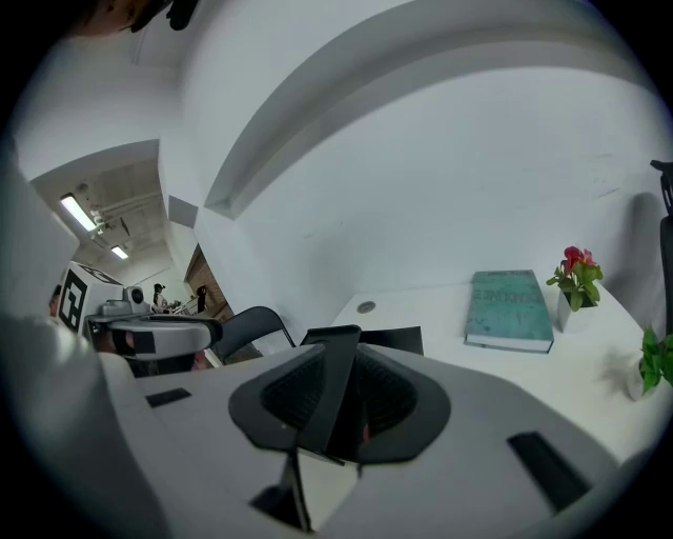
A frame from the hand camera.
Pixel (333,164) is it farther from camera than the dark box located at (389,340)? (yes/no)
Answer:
Yes
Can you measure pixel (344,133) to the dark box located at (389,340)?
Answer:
568 mm
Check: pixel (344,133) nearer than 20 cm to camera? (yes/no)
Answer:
No
